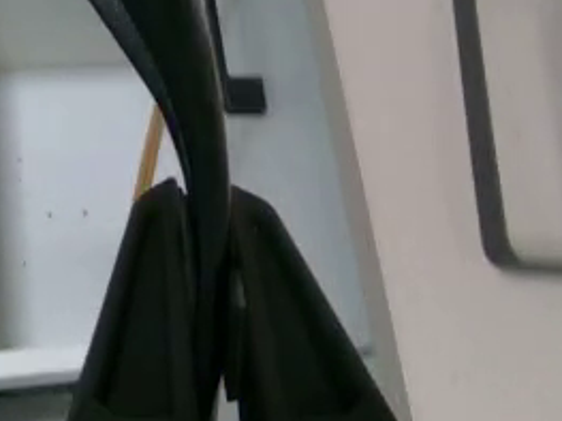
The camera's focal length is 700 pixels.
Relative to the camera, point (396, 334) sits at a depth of 231 mm.
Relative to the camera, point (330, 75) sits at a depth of 258 mm.
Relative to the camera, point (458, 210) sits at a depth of 250 mm.
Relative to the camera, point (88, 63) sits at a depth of 660 mm.
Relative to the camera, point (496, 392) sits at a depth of 235 mm.
